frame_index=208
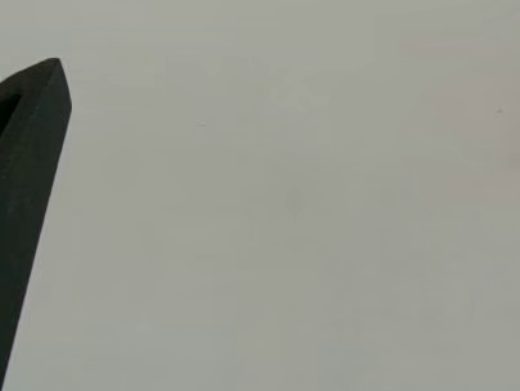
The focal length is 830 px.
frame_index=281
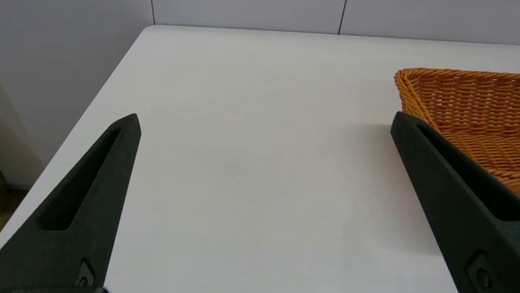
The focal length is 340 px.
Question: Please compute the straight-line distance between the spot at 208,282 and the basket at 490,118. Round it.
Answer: about 42 centimeters

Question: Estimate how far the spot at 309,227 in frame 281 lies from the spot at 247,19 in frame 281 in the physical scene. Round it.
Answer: about 52 centimeters

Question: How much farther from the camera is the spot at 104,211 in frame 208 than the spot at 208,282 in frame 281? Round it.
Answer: 11 centimeters

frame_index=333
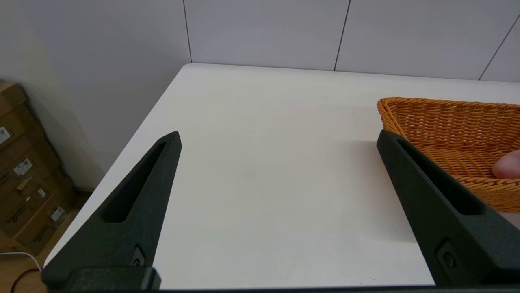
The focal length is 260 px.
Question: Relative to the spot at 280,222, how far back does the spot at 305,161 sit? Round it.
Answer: about 9 centimeters

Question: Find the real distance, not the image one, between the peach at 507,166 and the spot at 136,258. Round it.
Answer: about 51 centimeters

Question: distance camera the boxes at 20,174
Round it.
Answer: about 89 centimeters

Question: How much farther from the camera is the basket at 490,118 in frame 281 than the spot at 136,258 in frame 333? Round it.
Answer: 39 centimeters

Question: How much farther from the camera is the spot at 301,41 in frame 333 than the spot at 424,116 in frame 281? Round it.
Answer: 34 centimeters

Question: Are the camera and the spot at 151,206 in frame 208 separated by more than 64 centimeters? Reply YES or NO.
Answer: NO

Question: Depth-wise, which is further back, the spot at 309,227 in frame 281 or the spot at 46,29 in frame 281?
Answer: the spot at 46,29 in frame 281

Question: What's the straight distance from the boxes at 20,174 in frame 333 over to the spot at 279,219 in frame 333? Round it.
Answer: about 102 centimeters

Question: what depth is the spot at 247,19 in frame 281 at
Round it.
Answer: about 71 centimeters

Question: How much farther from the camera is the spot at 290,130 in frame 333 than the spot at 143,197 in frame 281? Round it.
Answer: 14 centimeters

